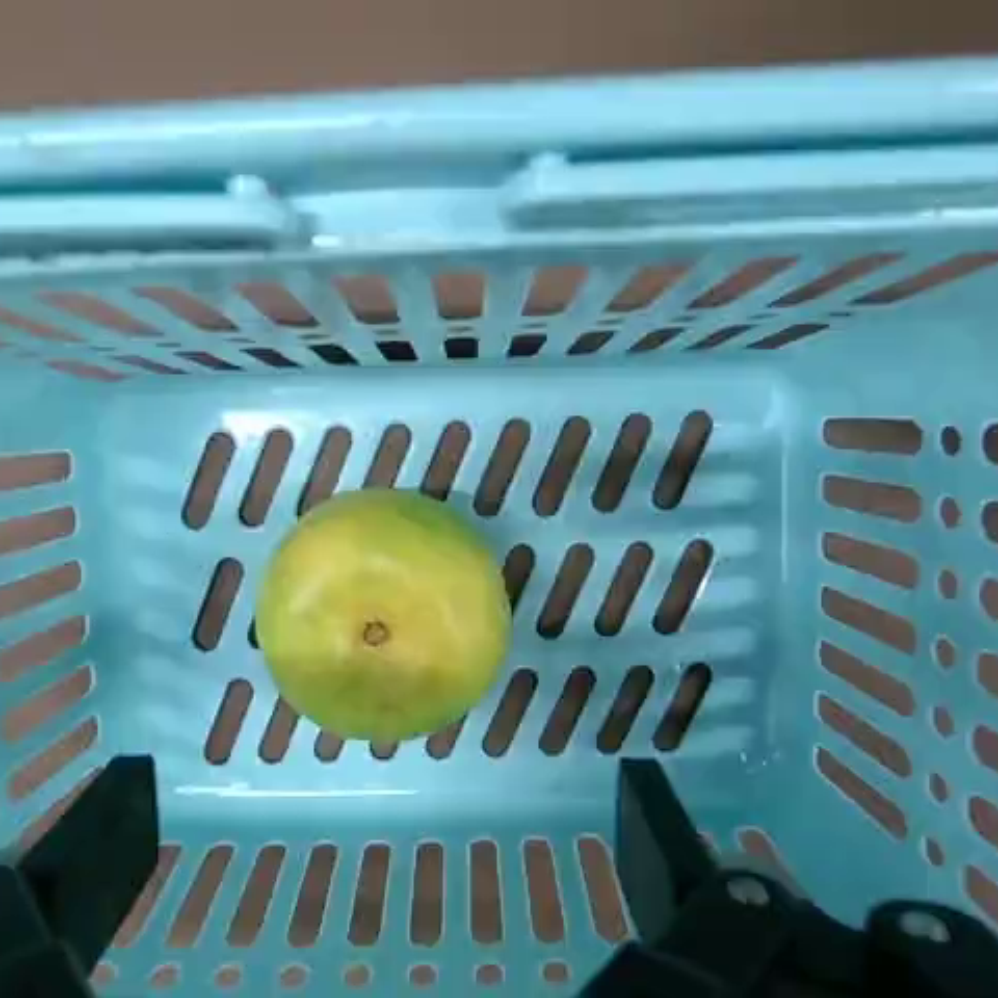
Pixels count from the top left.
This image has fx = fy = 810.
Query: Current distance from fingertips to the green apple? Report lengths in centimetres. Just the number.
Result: 8.6
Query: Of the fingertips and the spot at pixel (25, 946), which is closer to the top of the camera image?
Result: the fingertips
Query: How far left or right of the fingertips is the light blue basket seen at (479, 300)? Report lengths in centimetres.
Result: right: 1.7
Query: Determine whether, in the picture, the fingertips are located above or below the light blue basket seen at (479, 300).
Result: below
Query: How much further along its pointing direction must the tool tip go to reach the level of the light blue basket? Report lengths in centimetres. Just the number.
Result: 3.0
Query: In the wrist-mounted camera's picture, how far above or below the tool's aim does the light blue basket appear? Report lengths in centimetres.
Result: up: 9.3
